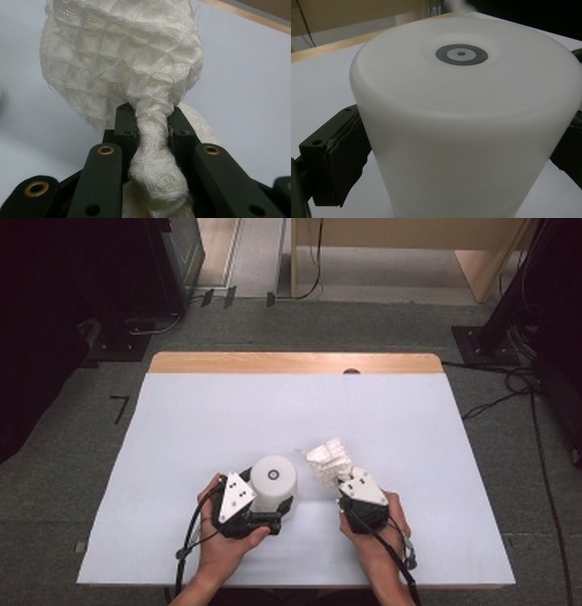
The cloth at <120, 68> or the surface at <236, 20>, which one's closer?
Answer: The cloth at <120, 68>.
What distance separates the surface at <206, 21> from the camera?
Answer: 30.3 cm.
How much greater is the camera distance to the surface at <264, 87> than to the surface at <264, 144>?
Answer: 5.2 cm.
